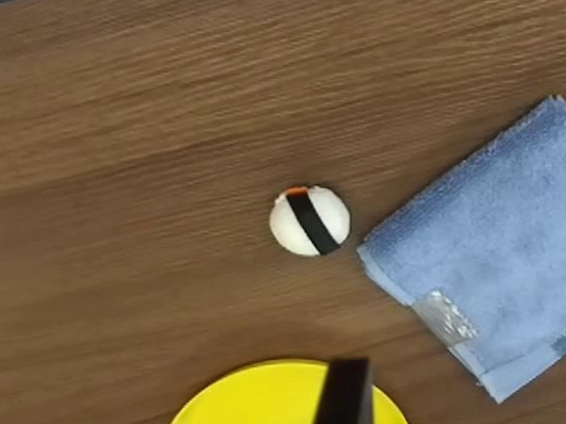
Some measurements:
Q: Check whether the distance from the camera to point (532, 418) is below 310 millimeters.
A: no
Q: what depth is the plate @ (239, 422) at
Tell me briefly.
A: That's 659 millimeters.
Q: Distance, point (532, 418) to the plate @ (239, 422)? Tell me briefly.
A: About 215 millimeters.
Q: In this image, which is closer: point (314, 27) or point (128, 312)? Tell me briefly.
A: Point (314, 27) is nearer.
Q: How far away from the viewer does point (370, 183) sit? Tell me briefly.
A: About 573 millimeters.
